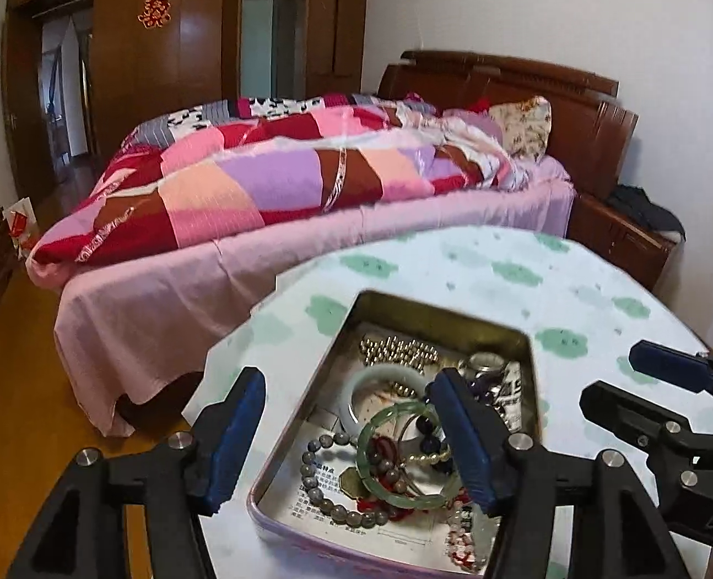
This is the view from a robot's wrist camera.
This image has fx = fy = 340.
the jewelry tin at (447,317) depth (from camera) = 10.6 inches
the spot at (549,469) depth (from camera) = 2.4 inches
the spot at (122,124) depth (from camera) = 85.4 inches
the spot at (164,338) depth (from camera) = 26.4 inches
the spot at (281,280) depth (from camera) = 16.2 inches
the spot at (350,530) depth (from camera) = 6.0 inches
